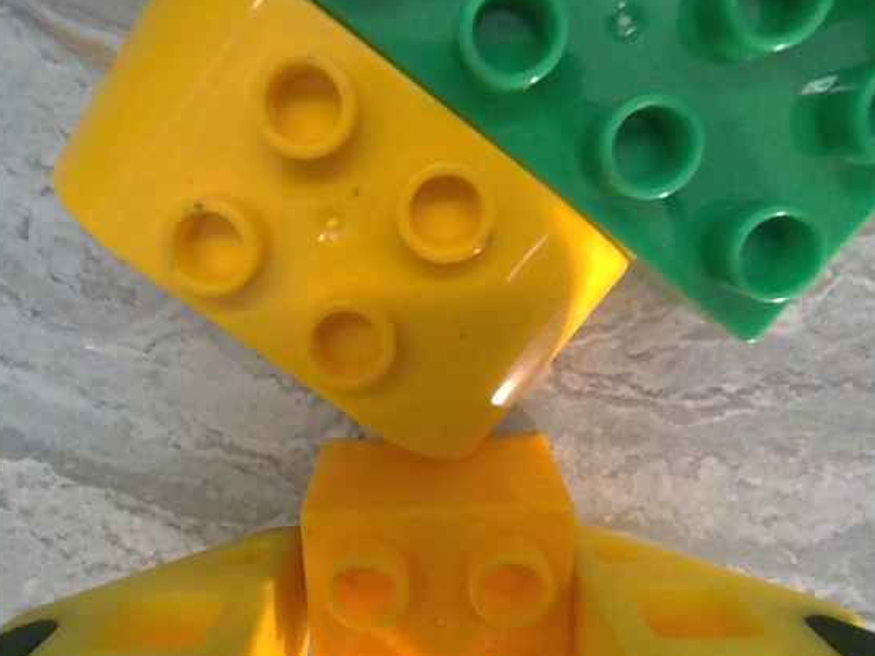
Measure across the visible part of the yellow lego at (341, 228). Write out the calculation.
True span ~ 5.4 cm
Endpoints: (120, 55), (531, 376)
Span in the image = sqrt((531 - 120)**2 + (376 - 55)**2) = 521 px
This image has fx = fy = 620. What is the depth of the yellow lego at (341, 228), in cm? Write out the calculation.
Distance = focal length * true span / span in the image = 620 * 5.4 / 521 = 6.4 cm
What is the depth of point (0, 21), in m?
0.075
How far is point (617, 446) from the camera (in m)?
0.089
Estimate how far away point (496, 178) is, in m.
0.060
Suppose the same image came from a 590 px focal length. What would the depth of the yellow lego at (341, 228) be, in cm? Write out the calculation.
Distance = focal length * true span / span in the image = 590 * 5.4 / 521 = 6.1 cm
